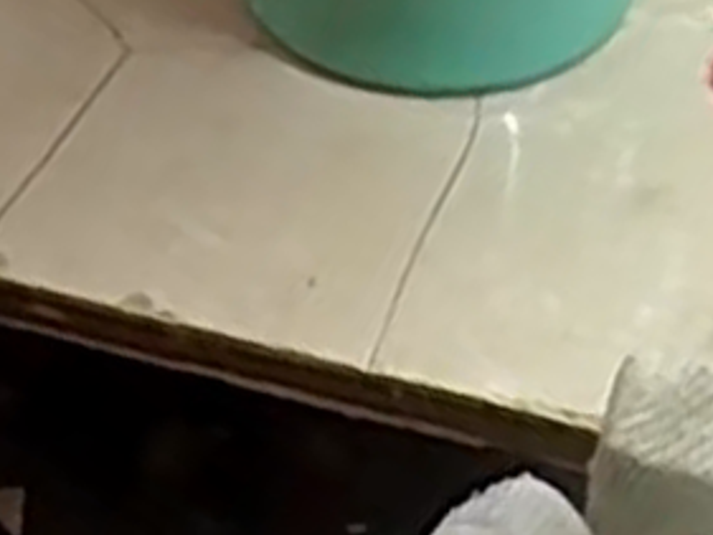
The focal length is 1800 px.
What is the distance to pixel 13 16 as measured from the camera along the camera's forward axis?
0.472 metres

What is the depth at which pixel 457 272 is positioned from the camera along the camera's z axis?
0.407m

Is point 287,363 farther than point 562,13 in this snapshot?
No

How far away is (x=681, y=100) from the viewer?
44.7cm

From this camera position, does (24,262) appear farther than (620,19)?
No

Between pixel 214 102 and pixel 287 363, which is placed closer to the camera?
pixel 287 363

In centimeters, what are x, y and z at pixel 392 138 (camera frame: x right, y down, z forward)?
(0.8, -3.1, 44.0)

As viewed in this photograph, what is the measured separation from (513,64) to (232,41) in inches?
2.88

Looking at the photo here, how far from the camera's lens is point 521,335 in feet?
1.295

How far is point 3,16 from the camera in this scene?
473 mm

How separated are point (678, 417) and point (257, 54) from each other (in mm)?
171

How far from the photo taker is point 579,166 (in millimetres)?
432

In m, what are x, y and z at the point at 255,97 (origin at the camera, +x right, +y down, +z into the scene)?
(-0.026, -0.043, 0.452)

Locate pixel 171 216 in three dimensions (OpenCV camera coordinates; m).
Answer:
(-0.044, -0.012, 0.421)

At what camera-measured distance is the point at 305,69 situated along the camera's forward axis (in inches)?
18.07

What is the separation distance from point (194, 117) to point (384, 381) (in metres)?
0.097

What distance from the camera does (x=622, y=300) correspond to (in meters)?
0.402

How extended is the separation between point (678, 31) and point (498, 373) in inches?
4.89

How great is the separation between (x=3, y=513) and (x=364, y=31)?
0.176m

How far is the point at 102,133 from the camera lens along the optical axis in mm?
442

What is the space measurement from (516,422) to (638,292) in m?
0.043
